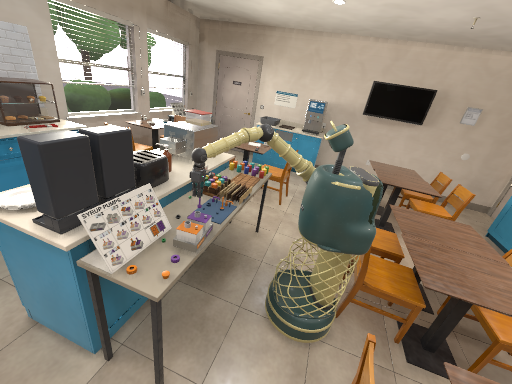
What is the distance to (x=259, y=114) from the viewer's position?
18.166ft

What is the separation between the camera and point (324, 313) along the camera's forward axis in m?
1.718

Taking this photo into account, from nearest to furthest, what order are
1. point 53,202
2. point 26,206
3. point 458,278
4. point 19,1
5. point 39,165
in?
point 39,165 → point 53,202 → point 26,206 → point 458,278 → point 19,1

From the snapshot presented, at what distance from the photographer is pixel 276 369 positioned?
1529mm

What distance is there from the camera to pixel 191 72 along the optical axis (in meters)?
5.410

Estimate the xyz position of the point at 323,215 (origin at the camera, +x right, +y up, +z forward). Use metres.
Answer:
(0.404, -0.141, 1.380)

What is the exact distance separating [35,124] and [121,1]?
2333 mm

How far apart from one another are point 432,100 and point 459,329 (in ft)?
12.990

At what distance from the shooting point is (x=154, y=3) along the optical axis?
3.988 metres

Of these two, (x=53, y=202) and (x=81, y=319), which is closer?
(x=53, y=202)

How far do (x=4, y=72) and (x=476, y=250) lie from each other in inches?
189.63

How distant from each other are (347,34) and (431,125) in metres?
2.413

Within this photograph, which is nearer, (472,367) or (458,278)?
(458,278)

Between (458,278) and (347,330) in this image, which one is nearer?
(458,278)

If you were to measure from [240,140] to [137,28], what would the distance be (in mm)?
3914

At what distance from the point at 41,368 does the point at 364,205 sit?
2.105m

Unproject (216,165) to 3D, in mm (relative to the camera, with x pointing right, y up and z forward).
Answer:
(-387, 260, 2258)

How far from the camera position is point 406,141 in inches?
187.12

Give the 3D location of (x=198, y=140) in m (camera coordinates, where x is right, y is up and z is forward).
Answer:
(-0.553, 0.495, 2.216)

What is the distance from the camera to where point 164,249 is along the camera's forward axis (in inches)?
48.93

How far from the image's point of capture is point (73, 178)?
1.062 meters

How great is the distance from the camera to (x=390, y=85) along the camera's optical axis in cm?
440.2

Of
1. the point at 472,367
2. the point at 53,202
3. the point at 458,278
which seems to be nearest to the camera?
the point at 53,202
